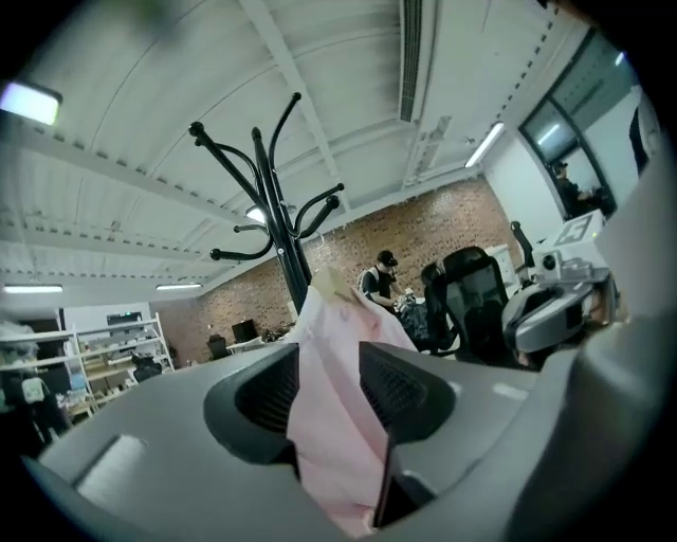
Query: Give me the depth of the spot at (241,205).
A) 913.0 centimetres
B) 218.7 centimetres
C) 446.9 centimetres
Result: B) 218.7 centimetres
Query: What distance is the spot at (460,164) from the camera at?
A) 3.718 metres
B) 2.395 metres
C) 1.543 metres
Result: B) 2.395 metres
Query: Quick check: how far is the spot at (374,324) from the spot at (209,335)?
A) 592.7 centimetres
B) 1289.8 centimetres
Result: A) 592.7 centimetres
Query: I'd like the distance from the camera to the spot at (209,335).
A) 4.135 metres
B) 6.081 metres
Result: A) 4.135 metres
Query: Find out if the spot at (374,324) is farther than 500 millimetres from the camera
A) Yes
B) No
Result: B) No
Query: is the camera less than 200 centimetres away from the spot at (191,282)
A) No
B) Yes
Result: A) No
